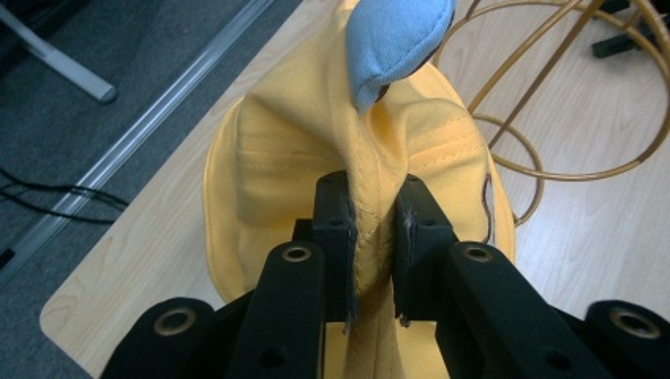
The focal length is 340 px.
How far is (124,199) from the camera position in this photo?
1109 millimetres

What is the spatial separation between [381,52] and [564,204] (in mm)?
399

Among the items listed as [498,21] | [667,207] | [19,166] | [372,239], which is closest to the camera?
[372,239]

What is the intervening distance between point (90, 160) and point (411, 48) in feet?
4.568

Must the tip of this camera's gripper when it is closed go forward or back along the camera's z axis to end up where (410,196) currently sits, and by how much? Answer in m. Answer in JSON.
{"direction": "back", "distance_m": 0.020}

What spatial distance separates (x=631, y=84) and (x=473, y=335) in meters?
0.545

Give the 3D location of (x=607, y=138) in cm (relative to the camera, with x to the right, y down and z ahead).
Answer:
(33.3, -6.3, 41.6)

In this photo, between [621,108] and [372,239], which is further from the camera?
[621,108]

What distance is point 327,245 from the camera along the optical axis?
0.262ft

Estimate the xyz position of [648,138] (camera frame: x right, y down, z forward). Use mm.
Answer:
(380, -63, 412)

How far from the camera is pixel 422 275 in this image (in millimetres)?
82

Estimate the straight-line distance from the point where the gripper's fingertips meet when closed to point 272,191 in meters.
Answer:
0.049

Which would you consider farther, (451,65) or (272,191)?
(451,65)

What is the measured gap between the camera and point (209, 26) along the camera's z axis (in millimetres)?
1359

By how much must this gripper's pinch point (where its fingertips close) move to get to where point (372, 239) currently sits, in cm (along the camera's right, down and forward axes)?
(0.0, 0.6, -2.2)

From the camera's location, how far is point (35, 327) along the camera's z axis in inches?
38.57

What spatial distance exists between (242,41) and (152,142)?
511mm

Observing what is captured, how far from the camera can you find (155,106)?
1.237m

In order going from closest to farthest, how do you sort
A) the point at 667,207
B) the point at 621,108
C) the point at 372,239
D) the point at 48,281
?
the point at 372,239 < the point at 667,207 < the point at 621,108 < the point at 48,281

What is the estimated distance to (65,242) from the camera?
106.9cm

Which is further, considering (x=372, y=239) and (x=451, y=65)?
(x=451, y=65)

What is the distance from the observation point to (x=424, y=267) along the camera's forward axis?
8.1 centimetres

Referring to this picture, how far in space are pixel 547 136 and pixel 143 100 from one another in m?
1.301

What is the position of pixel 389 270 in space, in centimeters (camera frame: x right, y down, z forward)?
(1.5, 2.2, 9.4)

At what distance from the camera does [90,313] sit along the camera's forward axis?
38.3cm

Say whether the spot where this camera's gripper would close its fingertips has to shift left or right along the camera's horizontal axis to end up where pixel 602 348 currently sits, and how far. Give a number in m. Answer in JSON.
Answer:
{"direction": "right", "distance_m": 0.034}

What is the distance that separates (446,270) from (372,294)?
0.026 meters
